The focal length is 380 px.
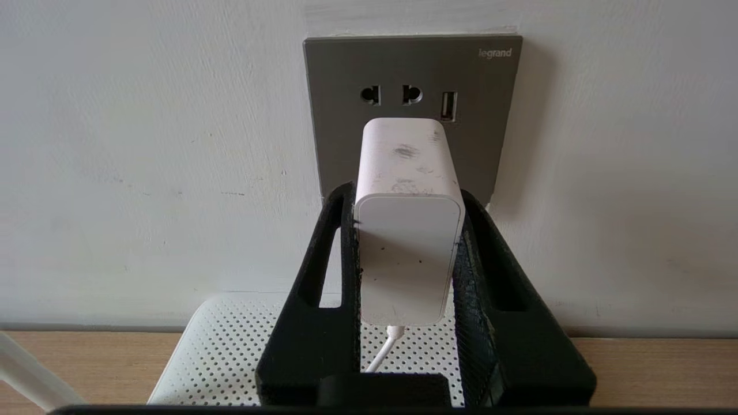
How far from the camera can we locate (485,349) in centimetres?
7.4

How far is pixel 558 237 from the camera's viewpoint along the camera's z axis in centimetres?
20.8

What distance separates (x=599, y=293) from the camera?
23.9cm

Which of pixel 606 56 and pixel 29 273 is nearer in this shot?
pixel 606 56

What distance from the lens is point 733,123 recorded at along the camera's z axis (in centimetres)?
16.4

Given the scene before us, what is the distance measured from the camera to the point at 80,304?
9.97 inches

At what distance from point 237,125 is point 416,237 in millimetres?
109

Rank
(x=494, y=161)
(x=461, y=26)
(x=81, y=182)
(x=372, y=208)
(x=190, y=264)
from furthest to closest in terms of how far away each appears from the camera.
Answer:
(x=190, y=264)
(x=81, y=182)
(x=494, y=161)
(x=461, y=26)
(x=372, y=208)

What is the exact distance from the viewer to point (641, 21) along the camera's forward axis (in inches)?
5.46

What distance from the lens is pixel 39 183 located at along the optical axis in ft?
0.641

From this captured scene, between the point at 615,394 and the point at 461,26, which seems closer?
the point at 461,26

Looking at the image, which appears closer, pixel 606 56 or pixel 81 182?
pixel 606 56

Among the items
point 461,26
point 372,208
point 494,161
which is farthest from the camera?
point 494,161

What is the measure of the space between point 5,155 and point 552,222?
284 mm

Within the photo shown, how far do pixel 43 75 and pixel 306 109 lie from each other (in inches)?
4.54

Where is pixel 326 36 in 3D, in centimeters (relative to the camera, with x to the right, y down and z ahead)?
(-1.7, -7.0, 14.6)

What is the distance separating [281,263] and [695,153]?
0.220 m

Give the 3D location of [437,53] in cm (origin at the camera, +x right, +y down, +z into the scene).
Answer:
(2.5, -6.0, 13.9)

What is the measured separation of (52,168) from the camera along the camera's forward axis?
18.9 cm

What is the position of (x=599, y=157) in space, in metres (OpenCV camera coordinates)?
(0.109, -0.027, 0.176)

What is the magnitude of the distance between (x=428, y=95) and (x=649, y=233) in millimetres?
154

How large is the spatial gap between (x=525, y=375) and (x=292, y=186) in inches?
5.83

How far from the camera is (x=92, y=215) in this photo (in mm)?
207
